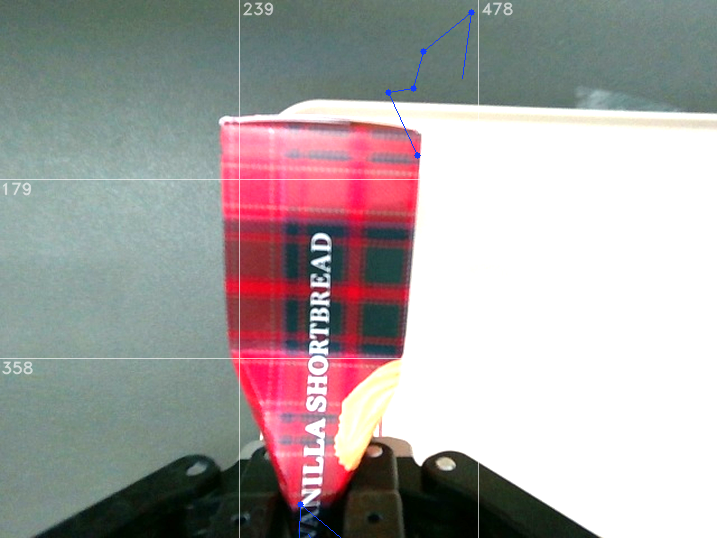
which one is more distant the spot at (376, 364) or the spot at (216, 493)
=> spot at (216, 493)
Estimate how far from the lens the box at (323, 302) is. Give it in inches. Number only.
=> 3.3
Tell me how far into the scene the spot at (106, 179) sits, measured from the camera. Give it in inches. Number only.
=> 9.3
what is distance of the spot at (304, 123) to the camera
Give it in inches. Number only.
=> 3.0
